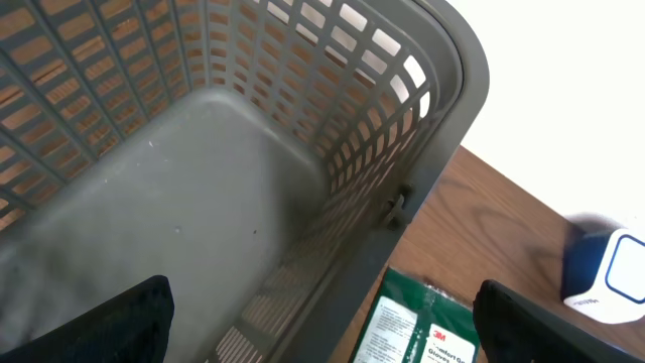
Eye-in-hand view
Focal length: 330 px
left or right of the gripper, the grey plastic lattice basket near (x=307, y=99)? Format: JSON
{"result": "left"}

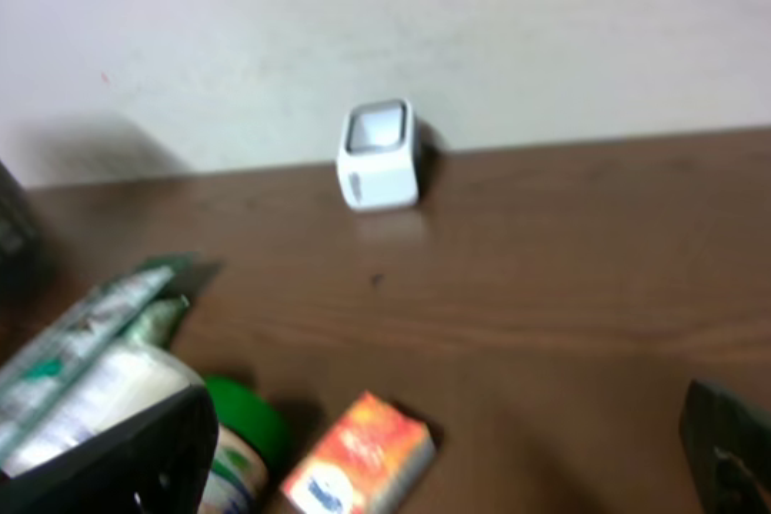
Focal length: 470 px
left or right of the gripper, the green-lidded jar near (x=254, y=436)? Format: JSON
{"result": "left"}

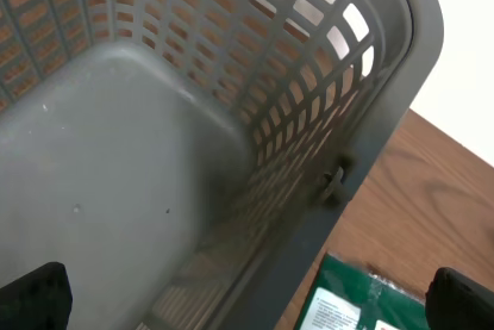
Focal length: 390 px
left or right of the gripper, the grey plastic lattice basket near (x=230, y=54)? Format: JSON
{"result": "left"}

